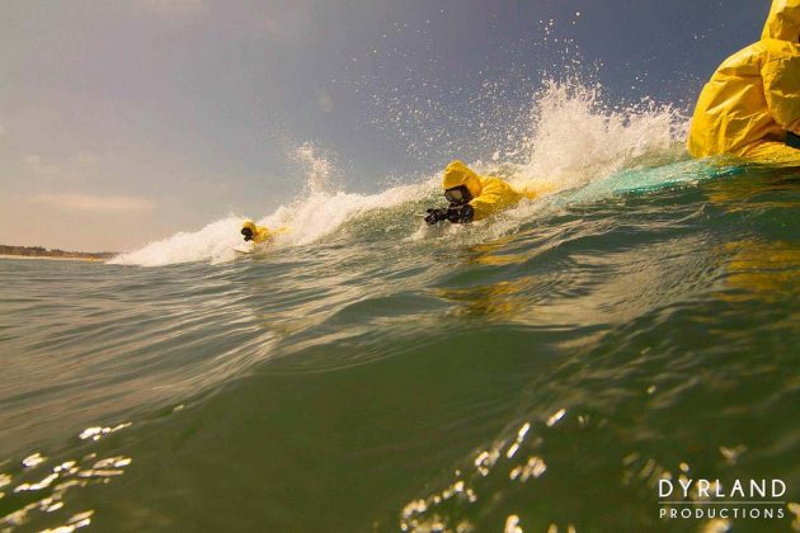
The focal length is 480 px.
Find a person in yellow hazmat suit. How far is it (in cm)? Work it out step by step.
Location: (474, 196)
Edges: (428, 210), (535, 193)
Apparent size = √((535 - 428)² + (210 - 193)²) = 108 px
Real size ≈ 75.0 cm
Depth = focal length × real size / apparent size = 480 × 75.0 / 108 = 333.3 cm
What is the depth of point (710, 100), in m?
2.41
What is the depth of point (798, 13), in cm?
220.5
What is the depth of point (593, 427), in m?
0.98
